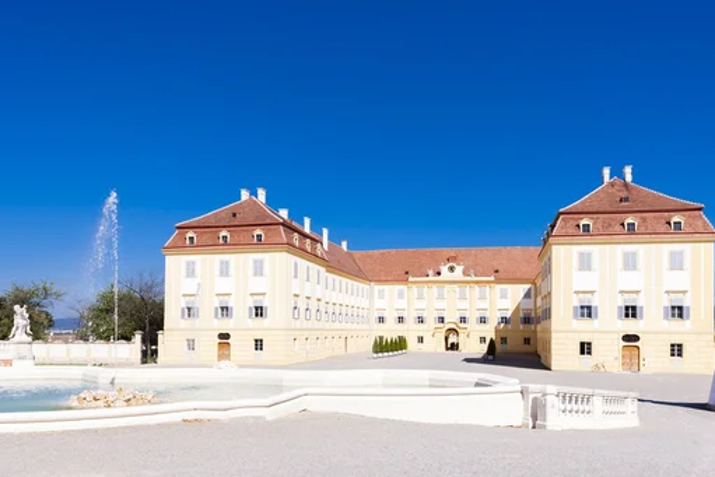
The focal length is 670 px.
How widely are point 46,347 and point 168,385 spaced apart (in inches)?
927

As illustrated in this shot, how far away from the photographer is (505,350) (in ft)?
206

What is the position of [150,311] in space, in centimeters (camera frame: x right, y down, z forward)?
(-1734, 610, 5664)

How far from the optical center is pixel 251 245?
145ft

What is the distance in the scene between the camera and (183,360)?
4476 cm

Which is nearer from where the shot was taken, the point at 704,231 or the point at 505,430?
the point at 505,430

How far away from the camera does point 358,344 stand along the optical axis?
203 ft

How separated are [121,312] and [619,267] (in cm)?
3900

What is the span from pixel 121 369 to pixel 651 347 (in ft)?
92.7

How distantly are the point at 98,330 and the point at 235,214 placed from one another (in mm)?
18988

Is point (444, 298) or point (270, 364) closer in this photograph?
point (270, 364)

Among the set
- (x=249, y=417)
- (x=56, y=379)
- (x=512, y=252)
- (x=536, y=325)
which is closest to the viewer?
(x=249, y=417)

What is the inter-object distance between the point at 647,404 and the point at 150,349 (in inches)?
1498

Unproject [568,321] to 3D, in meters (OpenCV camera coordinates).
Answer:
(12.13, 4.74, 38.17)

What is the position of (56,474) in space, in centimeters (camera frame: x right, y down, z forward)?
(-376, 296, 848)

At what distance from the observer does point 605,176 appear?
44080 millimetres

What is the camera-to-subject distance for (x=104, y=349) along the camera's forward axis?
1640 inches

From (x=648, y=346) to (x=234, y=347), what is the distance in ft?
82.9

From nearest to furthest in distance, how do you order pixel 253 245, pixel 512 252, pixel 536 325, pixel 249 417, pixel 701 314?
pixel 249 417
pixel 701 314
pixel 253 245
pixel 536 325
pixel 512 252

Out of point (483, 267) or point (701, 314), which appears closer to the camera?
point (701, 314)

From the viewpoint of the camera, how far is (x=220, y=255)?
1782 inches

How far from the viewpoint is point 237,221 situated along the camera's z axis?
1809 inches

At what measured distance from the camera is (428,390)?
577 inches
